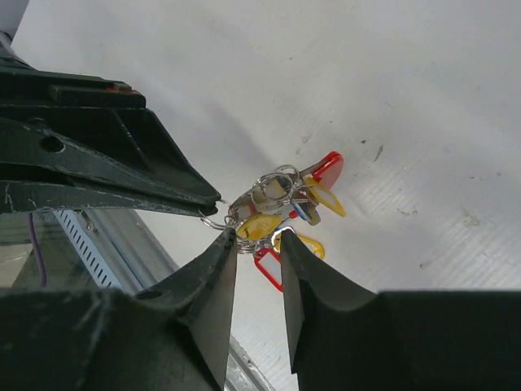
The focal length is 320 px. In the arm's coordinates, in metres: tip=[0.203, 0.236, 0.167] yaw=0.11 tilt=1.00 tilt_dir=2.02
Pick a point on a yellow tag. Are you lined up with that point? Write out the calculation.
Yellow tag: at (259, 226)
Spot straight below the gripper: (337, 223)
Offset right in the image ≈ -0.014 m
Offset up in the image ≈ 0.003 m
Image right, in the arm's axes = (cos(yaw), sin(yaw)) = (cos(0.11), sin(0.11)) = (0.994, 0.110)
Image up, in the arm's axes = (-sin(yaw), cos(yaw)) = (-0.110, 0.994)
Move = offset right × image right + offset up × image up = -0.014 × (0.994, 0.110) + 0.003 × (-0.110, 0.994) = (-0.014, 0.001) m
Goal = tip + move = (0.203, 0.236) + (-0.014, 0.001) = (0.189, 0.237) m
Distance to move = √((-0.014)² + 0.001²) = 0.014 m
Lined up (within 0.02 m)? 0.014 < 0.02, so yes
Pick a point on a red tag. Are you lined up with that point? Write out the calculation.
Red tag: at (266, 258)
Spot straight below the gripper: (337, 223)
Offset right in the image ≈ -0.069 m
Offset up in the image ≈ -0.037 m
Image right, in the arm's axes = (cos(yaw), sin(yaw)) = (cos(0.11), sin(0.11)) = (0.994, 0.110)
Image up, in the arm's axes = (-sin(yaw), cos(yaw)) = (-0.110, 0.994)
Move = offset right × image right + offset up × image up = -0.069 × (0.994, 0.110) + (-0.037) × (-0.110, 0.994) = (-0.065, -0.044) m
Goal = tip + move = (0.203, 0.236) + (-0.065, -0.044) = (0.138, 0.192) m
Distance to move = √((-0.065)² + (-0.044)²) = 0.078 m
Lined up (within 0.02 m)? 0.078 ≥ 0.02, so no
